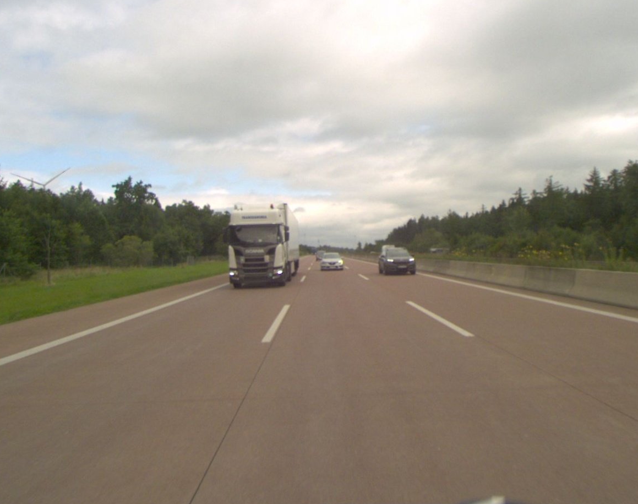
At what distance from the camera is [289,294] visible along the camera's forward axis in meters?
19.4

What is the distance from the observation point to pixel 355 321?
11.7 meters

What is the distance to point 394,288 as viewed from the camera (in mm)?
20526

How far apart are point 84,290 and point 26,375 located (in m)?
28.8

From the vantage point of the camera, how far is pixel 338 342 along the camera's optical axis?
356 inches

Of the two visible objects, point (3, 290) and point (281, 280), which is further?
point (3, 290)

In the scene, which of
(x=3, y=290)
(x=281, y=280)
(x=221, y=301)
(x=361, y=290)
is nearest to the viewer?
(x=221, y=301)

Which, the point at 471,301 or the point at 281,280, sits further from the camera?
the point at 281,280

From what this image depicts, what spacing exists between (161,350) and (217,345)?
38.4 inches

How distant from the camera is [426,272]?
32.6m

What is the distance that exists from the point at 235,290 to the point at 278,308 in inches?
317

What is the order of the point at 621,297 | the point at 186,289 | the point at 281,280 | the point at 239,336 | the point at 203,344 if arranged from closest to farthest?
1. the point at 203,344
2. the point at 239,336
3. the point at 621,297
4. the point at 281,280
5. the point at 186,289

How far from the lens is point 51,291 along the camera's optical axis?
107 ft

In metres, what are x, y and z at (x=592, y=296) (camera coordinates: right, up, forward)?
(7.29, -1.18, 13.17)

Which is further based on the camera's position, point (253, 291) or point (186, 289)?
point (186, 289)

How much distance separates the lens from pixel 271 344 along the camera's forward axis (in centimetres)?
934

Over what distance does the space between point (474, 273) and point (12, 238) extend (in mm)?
45130

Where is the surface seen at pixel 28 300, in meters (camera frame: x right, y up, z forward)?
(-15.01, -2.51, 26.27)

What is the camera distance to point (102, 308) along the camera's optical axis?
1658 cm

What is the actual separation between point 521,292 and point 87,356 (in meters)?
14.0

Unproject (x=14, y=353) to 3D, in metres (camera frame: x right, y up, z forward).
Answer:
(-5.47, -1.83, 9.13)

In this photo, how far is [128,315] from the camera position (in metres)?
14.2

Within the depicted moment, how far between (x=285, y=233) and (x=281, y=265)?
2212mm
